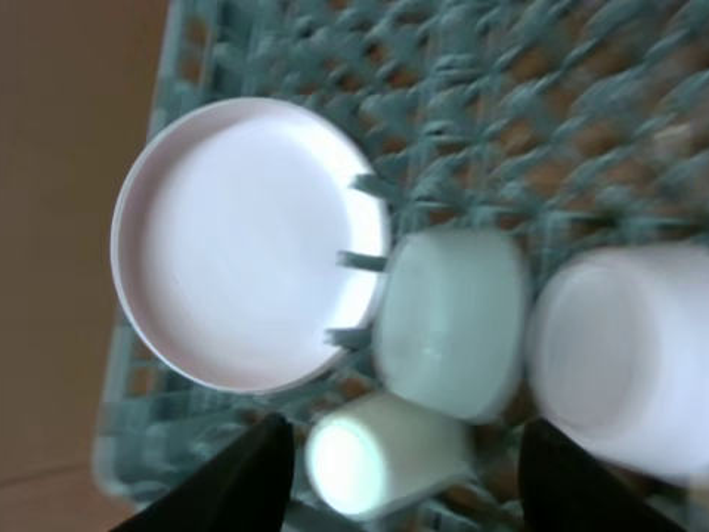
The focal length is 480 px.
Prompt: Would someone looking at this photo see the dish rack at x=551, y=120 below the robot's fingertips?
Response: No.

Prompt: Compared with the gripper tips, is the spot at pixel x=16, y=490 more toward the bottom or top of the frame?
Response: Bottom.

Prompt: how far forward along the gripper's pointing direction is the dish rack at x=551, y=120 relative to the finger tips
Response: 28 centimeters.

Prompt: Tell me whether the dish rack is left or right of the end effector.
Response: Right.

